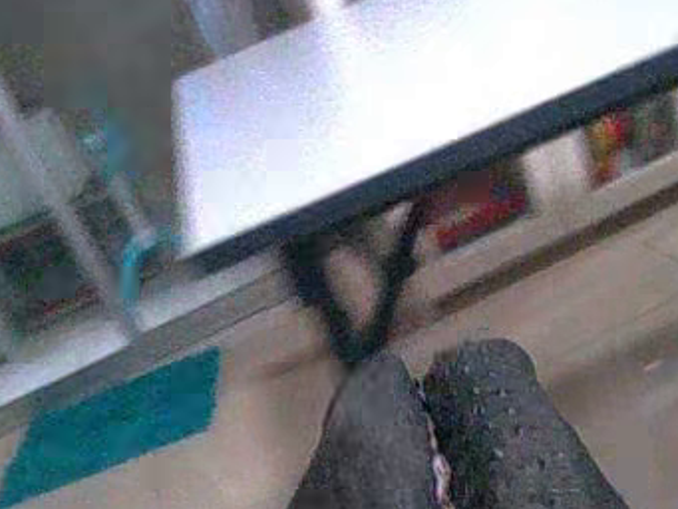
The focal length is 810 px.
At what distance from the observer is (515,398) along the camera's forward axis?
0.268 ft

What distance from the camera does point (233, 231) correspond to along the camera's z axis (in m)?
0.460

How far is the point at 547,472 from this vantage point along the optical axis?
69 mm

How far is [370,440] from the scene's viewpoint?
7.6 cm

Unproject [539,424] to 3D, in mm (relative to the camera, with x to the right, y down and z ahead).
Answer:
(20, 17, 77)

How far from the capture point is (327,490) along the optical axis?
7.2cm

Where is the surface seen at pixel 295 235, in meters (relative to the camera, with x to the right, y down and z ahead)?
(-0.025, -0.010, 0.468)

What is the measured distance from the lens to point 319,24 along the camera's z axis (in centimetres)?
94.1

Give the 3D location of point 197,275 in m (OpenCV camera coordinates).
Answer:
(-0.081, 0.012, 0.467)

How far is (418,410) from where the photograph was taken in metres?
0.084

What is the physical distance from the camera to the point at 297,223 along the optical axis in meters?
0.464

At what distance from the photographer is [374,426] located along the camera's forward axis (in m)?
0.078
